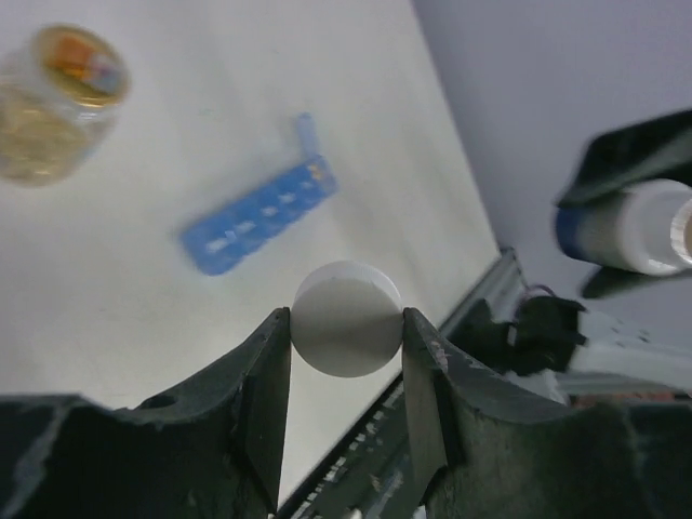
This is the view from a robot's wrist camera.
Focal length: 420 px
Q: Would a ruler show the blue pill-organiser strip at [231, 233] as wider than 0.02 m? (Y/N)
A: Y
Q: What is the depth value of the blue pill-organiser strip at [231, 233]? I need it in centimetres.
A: 31.3 cm
